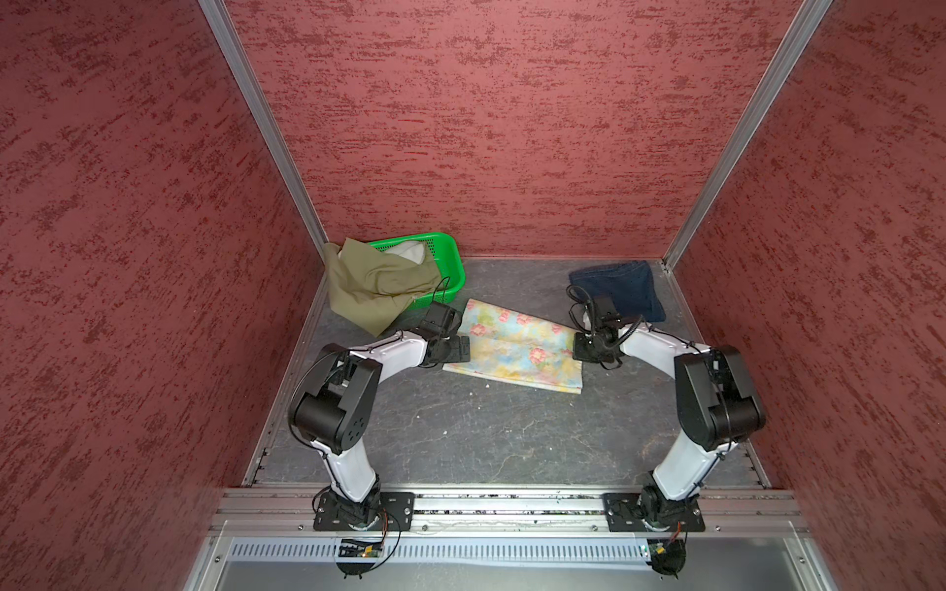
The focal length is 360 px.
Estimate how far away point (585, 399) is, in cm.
92.5
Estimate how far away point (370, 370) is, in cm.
49.6
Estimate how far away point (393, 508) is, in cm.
75.3
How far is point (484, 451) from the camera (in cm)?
83.7
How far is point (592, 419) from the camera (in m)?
0.889
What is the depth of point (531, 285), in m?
1.173
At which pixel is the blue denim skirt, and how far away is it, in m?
(635, 290), 1.110 m
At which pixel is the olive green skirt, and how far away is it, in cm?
(370, 286), 114.1 cm
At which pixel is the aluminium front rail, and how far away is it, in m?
(441, 510), 0.766 m
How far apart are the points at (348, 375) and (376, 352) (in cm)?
5.2
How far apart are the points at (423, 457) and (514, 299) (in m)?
0.534
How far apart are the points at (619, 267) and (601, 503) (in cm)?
69.3
